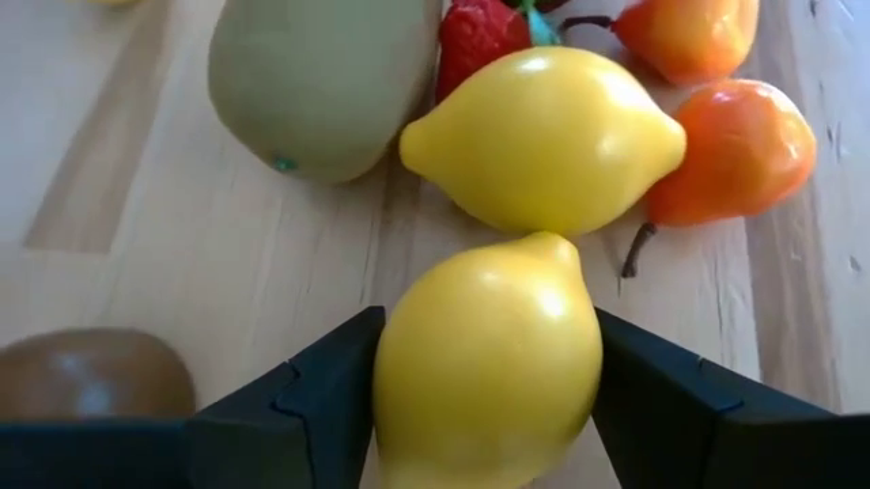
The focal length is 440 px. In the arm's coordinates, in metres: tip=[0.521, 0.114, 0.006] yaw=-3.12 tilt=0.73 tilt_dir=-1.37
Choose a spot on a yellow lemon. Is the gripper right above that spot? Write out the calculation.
Yellow lemon: pixel (487, 356)
Spot straight below the gripper: (485, 318)
Error right in the picture ≈ 0.003 m
Error up in the picture ≈ -0.013 m
Picture right, in the arm's axes = (cos(yaw), sin(yaw)) = (cos(-3.12), sin(-3.12)) = (-1.000, -0.022)
Picture up, in the arm's axes = (-sin(yaw), cos(yaw)) = (0.022, -1.000)
Move = error right × picture right + error up × picture up = 0.003 × (-1.000, -0.022) + (-0.013) × (0.022, -1.000) = (-0.003, 0.013) m
Target = tip + move = (0.521, 0.114) + (-0.003, 0.013) = (0.518, 0.127) m
Length of the move = √((-0.003)² + 0.013²) = 0.013 m
Lined up (within 0.02 m)? 0.013 < 0.02, so yes
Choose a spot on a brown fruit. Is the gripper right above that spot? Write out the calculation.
Brown fruit: pixel (89, 374)
Spot straight below the gripper: (485, 318)
Error right in the picture ≈ -0.087 m
Error up in the picture ≈ -0.015 m
Picture right, in the arm's axes = (cos(yaw), sin(yaw)) = (cos(-3.12), sin(-3.12)) = (-1.000, -0.022)
Picture up, in the arm's axes = (-sin(yaw), cos(yaw)) = (0.022, -1.000)
Move = error right × picture right + error up × picture up = -0.087 × (-1.000, -0.022) + (-0.015) × (0.022, -1.000) = (0.087, 0.017) m
Target = tip + move = (0.521, 0.114) + (0.087, 0.017) = (0.608, 0.131) m
Length of the move = √(0.087² + 0.017²) = 0.089 m
Lined up (within 0.02 m)? 0.089 ≥ 0.02, so no
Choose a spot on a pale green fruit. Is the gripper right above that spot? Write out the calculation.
Pale green fruit: pixel (321, 82)
Spot straight below the gripper: (485, 318)
Error right in the picture ≈ -0.032 m
Error up in the picture ≈ 0.047 m
Picture right, in the arm's axes = (cos(yaw), sin(yaw)) = (cos(-3.12), sin(-3.12)) = (-1.000, -0.022)
Picture up, in the arm's axes = (-sin(yaw), cos(yaw)) = (0.022, -1.000)
Move = error right × picture right + error up × picture up = -0.032 × (-1.000, -0.022) + 0.047 × (0.022, -1.000) = (0.033, -0.046) m
Target = tip + move = (0.521, 0.114) + (0.033, -0.046) = (0.554, 0.068) m
Length of the move = √(0.033² + (-0.046)²) = 0.057 m
Lined up (within 0.02 m)? 0.057 ≥ 0.02, so no
